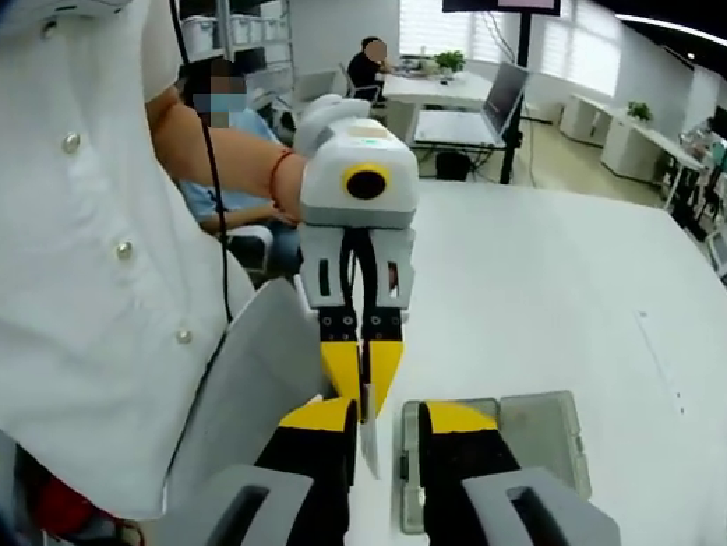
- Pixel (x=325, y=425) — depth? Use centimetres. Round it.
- 8 cm
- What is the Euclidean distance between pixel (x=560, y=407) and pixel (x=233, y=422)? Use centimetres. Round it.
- 39 cm
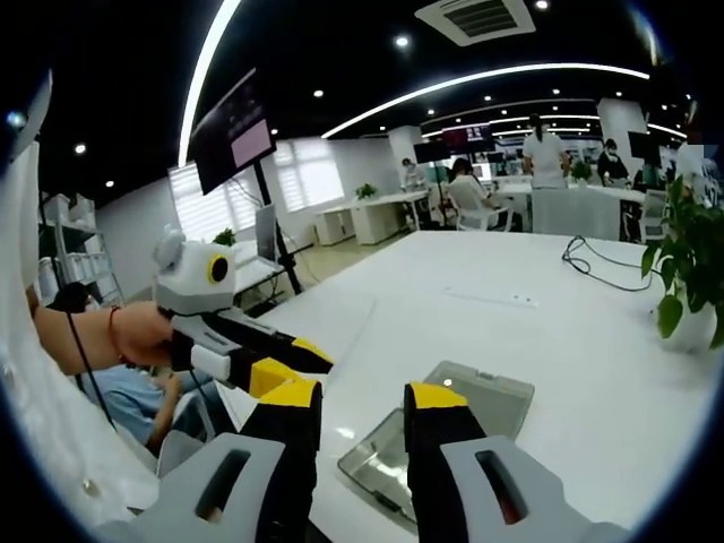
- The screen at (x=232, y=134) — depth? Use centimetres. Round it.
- 71 cm
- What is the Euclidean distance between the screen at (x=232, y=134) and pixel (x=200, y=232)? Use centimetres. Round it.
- 428 cm
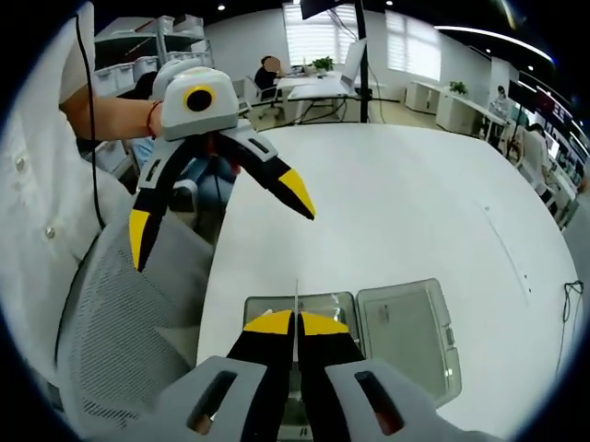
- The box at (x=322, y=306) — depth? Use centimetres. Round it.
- 20 cm
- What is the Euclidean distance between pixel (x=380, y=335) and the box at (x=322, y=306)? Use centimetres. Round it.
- 7 cm
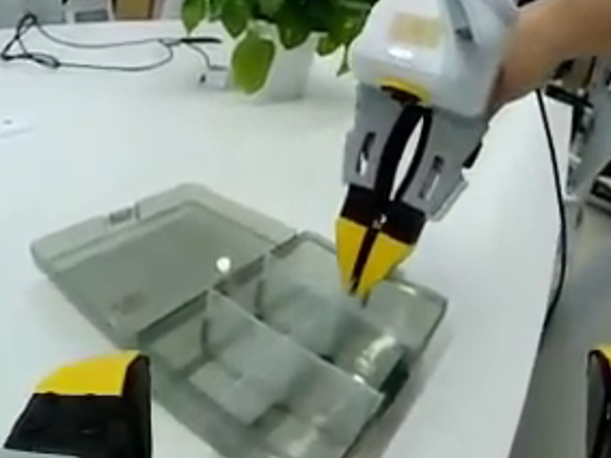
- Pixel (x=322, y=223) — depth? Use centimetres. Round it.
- 44 cm
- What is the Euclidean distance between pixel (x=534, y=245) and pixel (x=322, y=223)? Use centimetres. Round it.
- 25 cm
